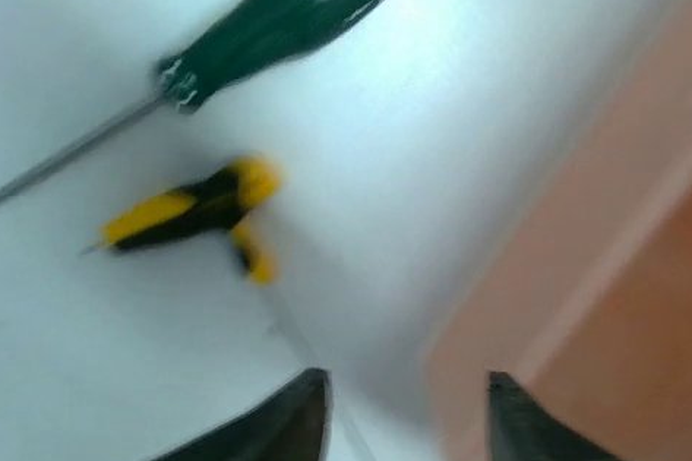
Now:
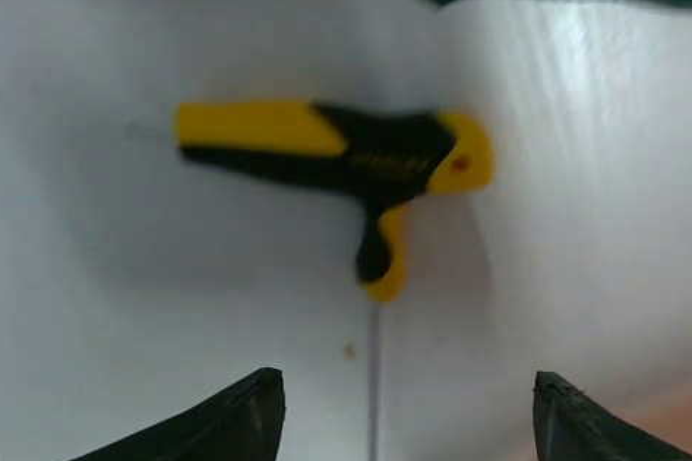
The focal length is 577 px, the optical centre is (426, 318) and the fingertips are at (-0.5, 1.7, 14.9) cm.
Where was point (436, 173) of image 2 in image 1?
[241, 194]
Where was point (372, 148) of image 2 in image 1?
[209, 196]
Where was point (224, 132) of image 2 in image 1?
[130, 226]
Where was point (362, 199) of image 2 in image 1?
[219, 228]
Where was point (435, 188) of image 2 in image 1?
[250, 201]
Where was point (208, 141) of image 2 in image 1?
[125, 235]
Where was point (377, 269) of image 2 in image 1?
[247, 263]
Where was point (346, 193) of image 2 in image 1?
[209, 229]
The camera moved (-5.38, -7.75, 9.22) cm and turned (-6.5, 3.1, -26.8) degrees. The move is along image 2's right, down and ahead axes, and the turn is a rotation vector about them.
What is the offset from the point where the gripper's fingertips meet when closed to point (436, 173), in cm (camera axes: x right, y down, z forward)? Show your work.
Same point in image 1: (241, 194)
Lens distortion: small
Without the rotation = (241, 194) rotated by (6.5, -3.1, 26.8) degrees = (295, 41)
Disparity in x = 295 − 436 = -141 px
Pixels from centre = 295 − 426 = -131 px
Depth = (focal length × move right − pixels from centre × move ahead) ÷ disparity = (577 × (-5.38) − (-131) × 9.22) ÷ (-141) = (-3104.26 − (-1207.82)) ÷ (-141) = -1896.44 ÷ (-141) = 13.4 cm
Right of the camera = (x − centre x) × depth ÷ focal length = (436 − 426) × 13.4 ÷ 577 = 0.2 cm
Down from the camera = (y − centre y) × depth ÷ focal length = (173 − 318) × 13.4 ÷ 577 = -3.4 cm
Offset = (right, down, depth) − fingertips = (0.2, -3.4, 13.4) − (-0.5, 1.7, 14.9) = (0.7, -5.1, -1.5) cm
Between the fingers? no
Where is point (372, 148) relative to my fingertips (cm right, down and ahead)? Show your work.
Same point in image 1: (209, 196)
Lens distortion: small
Without the rotation = (209, 196) rotated by (6.5, -3.1, 26.8) degrees = (263, 26)
Disparity in y = 26 − 148 = -122 px
Pixels from centre = 26 − 318 = -292 px
Depth = (focal length × move down − pixels from centre × move ahead) ÷ disparity = (577 × (-7.75) − (-292) × 9.22) ÷ (-122) = (-4471.75 − (-2692.24)) ÷ (-122) = -1779.51 ÷ (-122) = 14.6 cm
Right of the camera = (x − centre x) × depth ÷ focal length = (372 − 426) × 14.6 ÷ 577 = -1.4 cm
Down from the camera = (y − centre y) × depth ÷ focal length = (148 − 318) × 14.6 ÷ 577 = -4.3 cm
Offset = (right, down, depth) − fingertips = (-1.4, -4.3, 14.6) − (-0.5, 1.7, 14.9) = (-0.9, -6.0, -0.3) cm
Between the fingers? no
